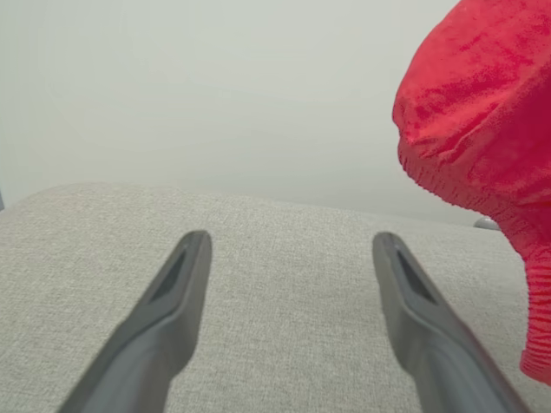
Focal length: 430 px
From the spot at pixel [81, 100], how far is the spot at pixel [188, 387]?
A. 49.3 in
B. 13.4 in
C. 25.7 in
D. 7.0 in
C. 25.7 in
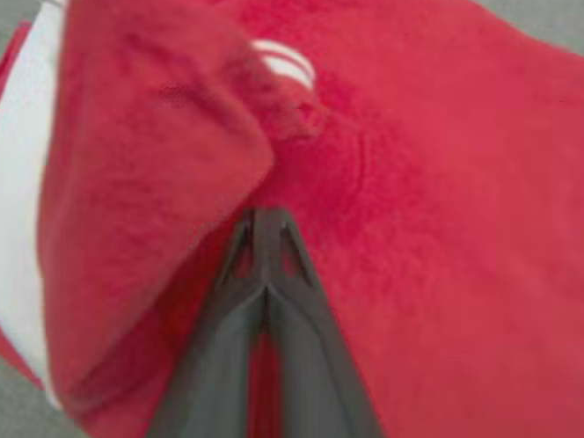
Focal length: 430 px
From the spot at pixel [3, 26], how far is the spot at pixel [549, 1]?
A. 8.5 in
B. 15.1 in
A. 8.5 in
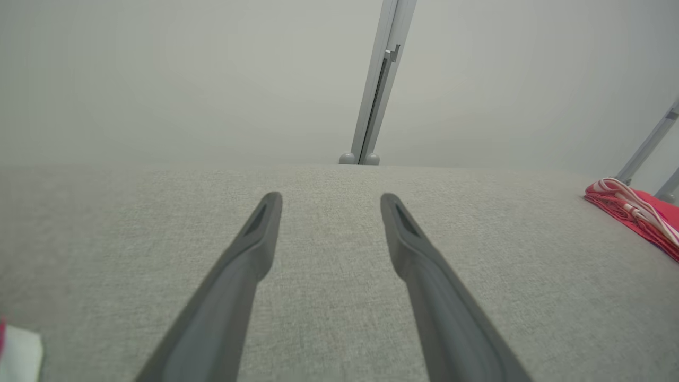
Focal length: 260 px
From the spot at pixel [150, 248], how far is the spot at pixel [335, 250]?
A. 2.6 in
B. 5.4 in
B. 5.4 in
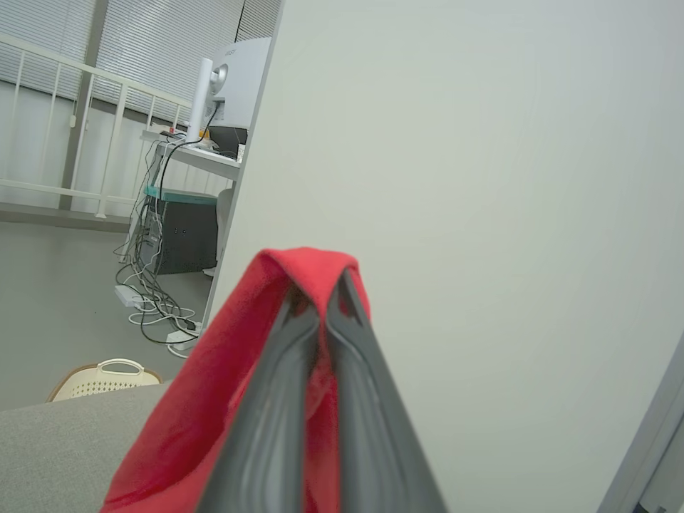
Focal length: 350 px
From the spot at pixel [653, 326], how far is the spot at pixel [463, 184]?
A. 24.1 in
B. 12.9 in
B. 12.9 in
